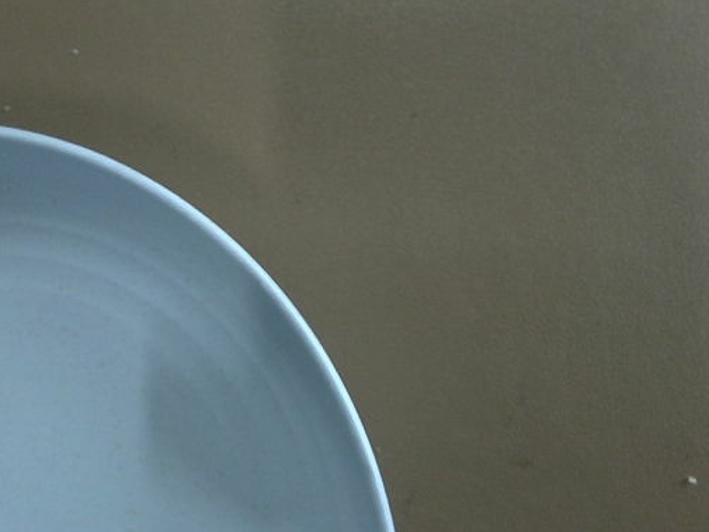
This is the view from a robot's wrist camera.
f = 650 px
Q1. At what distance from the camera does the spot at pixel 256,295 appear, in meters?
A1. The spot at pixel 256,295 sits about 0.171 m away.

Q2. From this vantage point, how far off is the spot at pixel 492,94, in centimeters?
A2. It's about 17.9 cm away.

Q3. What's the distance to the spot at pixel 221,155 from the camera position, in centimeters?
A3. Close to 18.4 cm.

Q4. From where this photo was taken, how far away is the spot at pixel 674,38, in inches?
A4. That's 6.9 in.

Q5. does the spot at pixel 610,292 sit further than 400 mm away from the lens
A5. No

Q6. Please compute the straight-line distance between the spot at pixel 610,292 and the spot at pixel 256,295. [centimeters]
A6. Close to 9.5 cm.

